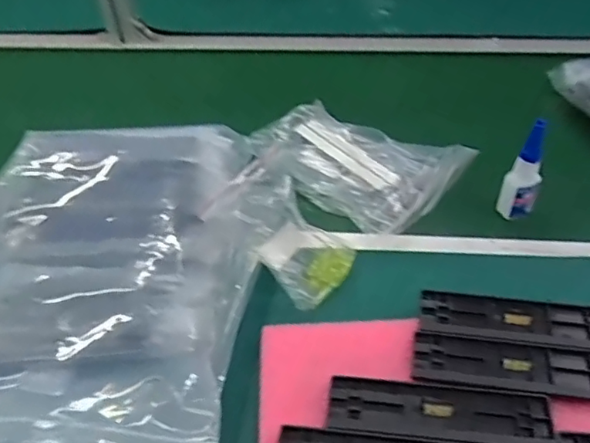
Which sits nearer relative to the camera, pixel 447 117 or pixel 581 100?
pixel 581 100

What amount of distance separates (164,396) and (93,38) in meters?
0.696

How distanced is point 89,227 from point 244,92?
0.476 m

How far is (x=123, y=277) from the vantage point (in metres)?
0.496

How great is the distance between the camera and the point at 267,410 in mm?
429

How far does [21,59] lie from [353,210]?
62.7 centimetres

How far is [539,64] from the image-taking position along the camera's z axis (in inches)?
31.56

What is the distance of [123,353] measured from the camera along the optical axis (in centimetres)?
45.8

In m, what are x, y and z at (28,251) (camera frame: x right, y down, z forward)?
(-0.238, 0.027, 0.515)

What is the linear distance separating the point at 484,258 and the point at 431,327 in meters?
0.117

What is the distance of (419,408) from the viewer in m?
0.409

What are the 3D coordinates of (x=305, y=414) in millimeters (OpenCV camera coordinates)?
(8, 146, 426)

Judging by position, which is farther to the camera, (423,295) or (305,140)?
(305,140)

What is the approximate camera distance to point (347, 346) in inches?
17.82

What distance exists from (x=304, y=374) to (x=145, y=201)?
204 millimetres

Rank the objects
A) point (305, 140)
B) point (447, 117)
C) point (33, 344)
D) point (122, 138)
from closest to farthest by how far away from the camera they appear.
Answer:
point (33, 344) < point (122, 138) < point (305, 140) < point (447, 117)

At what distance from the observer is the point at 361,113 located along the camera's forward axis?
2.962 ft

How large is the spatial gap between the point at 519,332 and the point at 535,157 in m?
0.184

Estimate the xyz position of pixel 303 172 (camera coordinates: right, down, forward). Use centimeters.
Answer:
(1.0, -5.5, 63.0)

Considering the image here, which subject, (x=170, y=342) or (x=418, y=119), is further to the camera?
(x=418, y=119)

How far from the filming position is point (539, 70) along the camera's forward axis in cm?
79.6

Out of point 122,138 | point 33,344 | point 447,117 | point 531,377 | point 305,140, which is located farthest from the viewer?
point 447,117

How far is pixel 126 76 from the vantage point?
915 mm
